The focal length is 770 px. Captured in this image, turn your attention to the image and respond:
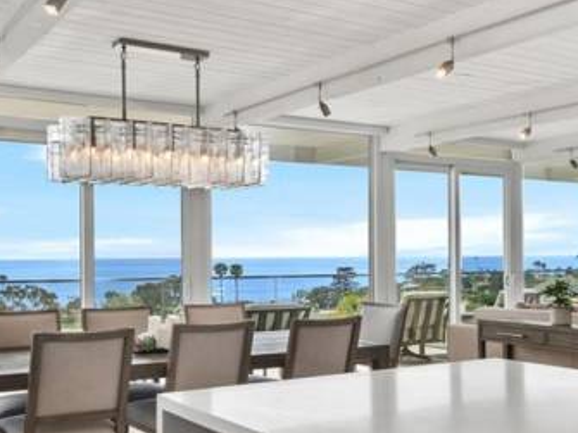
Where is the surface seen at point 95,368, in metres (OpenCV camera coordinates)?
(-0.88, 0.69, 3.48)

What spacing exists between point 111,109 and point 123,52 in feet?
5.77

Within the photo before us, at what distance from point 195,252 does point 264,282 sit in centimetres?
86

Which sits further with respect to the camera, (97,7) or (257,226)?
(257,226)

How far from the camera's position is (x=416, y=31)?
4662 millimetres

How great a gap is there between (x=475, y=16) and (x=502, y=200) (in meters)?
5.45

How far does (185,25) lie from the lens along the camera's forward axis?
15.1 ft

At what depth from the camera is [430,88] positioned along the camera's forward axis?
6.45 meters

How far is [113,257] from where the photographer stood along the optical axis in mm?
6459

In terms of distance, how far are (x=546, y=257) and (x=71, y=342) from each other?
300 inches

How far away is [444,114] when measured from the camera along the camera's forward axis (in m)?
7.45

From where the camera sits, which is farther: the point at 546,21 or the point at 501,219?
the point at 501,219

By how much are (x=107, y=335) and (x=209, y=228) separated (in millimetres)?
3554

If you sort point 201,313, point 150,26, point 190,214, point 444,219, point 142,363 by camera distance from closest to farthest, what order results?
point 142,363 → point 150,26 → point 201,313 → point 190,214 → point 444,219

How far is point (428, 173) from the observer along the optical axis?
28.6ft

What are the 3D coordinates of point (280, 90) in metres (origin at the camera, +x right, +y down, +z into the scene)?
(-0.07, -0.95, 6.05)

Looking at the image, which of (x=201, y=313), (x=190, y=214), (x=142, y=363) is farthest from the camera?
(x=190, y=214)

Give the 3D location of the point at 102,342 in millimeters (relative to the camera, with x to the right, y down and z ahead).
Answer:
(-841, 571, 3455)

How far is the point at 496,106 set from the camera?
7.04 m

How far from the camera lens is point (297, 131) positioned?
304 inches

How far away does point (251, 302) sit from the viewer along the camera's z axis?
7.09 meters

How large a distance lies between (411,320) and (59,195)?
12.9 feet

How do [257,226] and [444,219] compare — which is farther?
[444,219]
